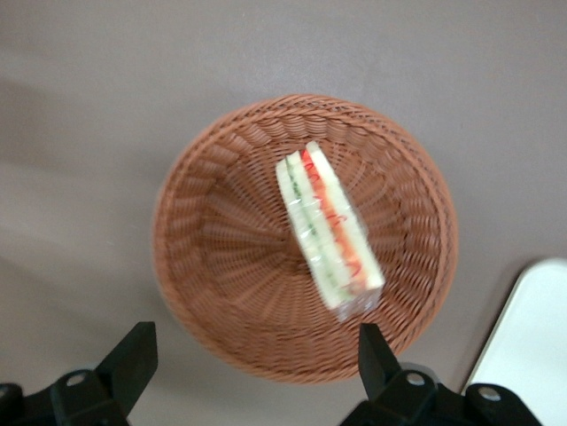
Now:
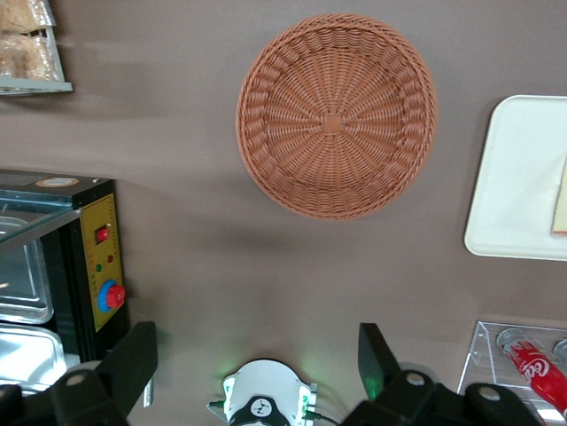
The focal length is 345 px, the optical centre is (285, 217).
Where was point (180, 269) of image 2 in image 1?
[41, 384]
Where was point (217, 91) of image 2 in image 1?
[143, 156]
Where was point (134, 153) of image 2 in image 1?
out of view
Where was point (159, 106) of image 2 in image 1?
[51, 154]
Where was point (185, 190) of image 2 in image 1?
[70, 279]
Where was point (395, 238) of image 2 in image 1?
[356, 404]
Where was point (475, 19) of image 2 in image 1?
[523, 150]
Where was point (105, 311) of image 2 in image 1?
out of view
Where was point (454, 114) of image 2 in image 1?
[469, 264]
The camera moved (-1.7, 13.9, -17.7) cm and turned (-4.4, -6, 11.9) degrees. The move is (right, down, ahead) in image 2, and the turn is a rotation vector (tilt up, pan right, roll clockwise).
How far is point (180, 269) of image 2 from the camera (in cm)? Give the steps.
In image 1: (41, 384)
Lens distortion: small
With the camera's turn undone = (41, 384) rotated by (4.4, 6, -11.9) degrees = (131, 382)
Disparity in y = 382 - 269 = 113 px
Pixels from centre = 382 - 217 = 165 px
Depth = (focal length * move down - pixels from centre * move ahead) / disparity = (345 * 13.9 - 165 * (-17.7)) / 113 = (4795.5 - (-2920.5)) / 113 = 7716 / 113 = 68.3 cm
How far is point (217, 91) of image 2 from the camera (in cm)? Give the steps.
In image 1: (143, 156)
Lens distortion: small
With the camera's turn undone = (143, 156) rotated by (4.4, 6, -11.9) degrees = (170, 158)
Disparity in y = 158 - 91 = 67 px
Pixels from centre = 158 - 217 = -59 px
Depth = (focal length * move down - pixels from centre * move ahead) / disparity = (345 * 13.9 - (-59) * (-17.7)) / 67 = (4795.5 - 1044.3) / 67 = 3751.2 / 67 = 56.0 cm
